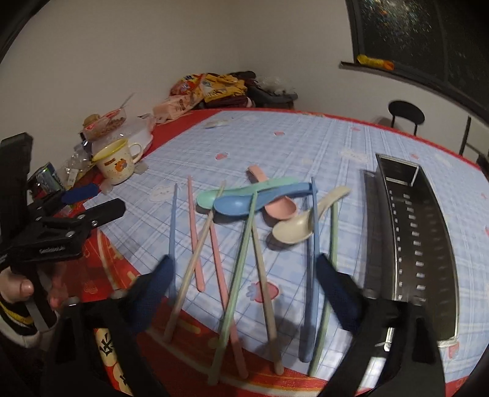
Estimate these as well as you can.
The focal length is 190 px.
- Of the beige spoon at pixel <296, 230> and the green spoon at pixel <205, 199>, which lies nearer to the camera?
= beige spoon
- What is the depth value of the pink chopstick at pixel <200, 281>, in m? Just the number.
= 0.181
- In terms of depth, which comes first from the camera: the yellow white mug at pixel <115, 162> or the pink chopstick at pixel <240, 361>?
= pink chopstick
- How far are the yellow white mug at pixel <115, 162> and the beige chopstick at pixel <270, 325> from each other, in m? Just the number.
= 0.417
